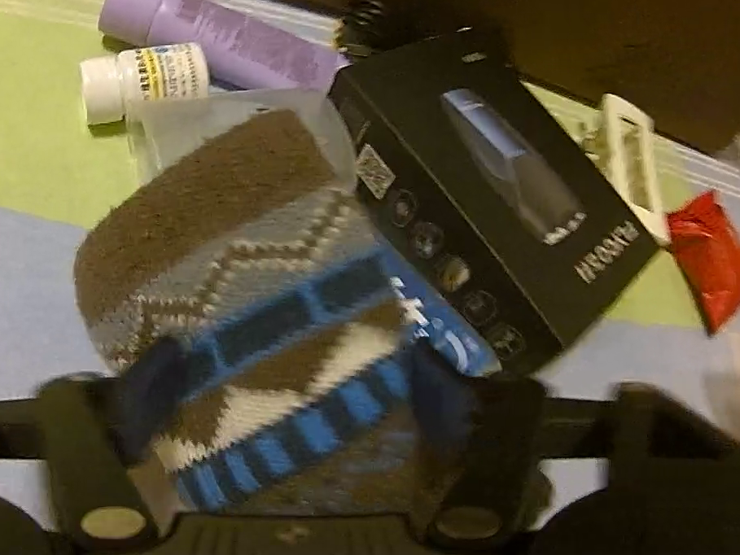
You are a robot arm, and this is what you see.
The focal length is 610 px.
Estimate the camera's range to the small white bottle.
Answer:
19.6 cm
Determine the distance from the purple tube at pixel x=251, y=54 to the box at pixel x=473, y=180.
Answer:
9.4 cm
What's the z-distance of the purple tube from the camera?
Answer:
22.3 cm
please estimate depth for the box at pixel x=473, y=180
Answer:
18.9 cm
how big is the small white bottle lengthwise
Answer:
4.3 cm
